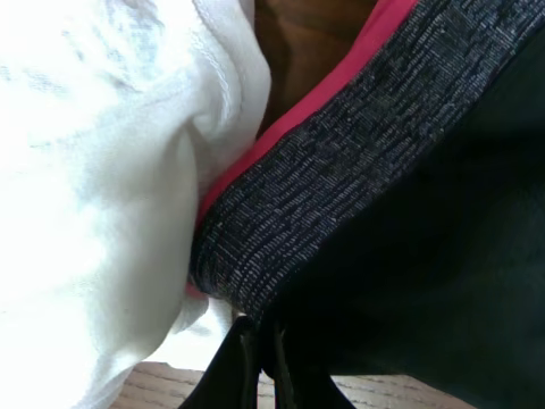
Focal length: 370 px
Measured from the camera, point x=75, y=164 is 9.0 centimetres away.
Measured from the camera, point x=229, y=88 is 10.5 centimetres away.
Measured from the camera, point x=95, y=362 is 10.0 centimetres away.
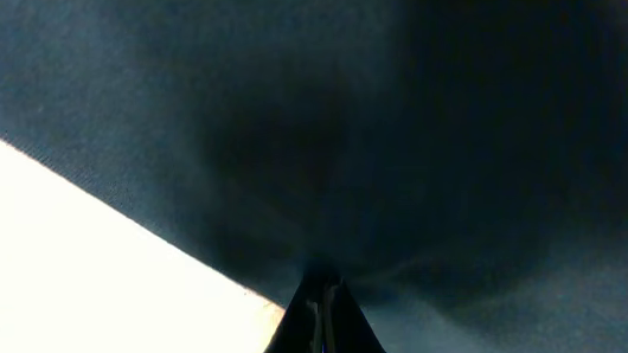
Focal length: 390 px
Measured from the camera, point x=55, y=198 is 9.1 centimetres away.
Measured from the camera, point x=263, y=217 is 9.5 centimetres away.
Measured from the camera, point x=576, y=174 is 9.2 centimetres away.
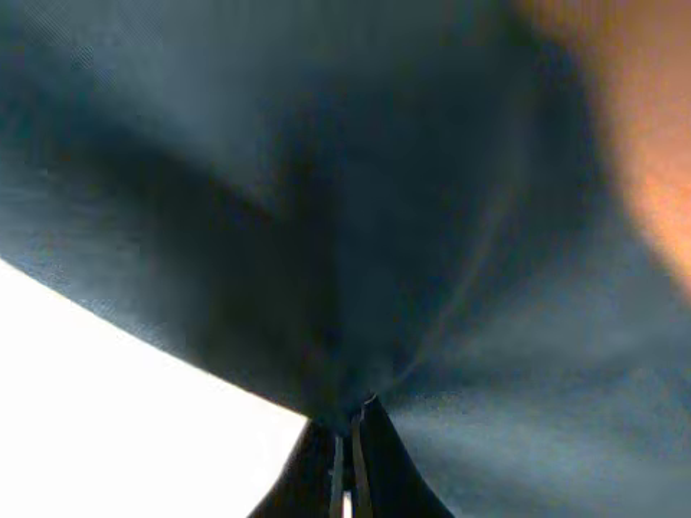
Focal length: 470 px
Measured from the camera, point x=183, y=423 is 14.7 centimetres away.
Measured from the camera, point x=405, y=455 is 6.7 centimetres away.
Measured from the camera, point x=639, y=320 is 13.9 centimetres away.
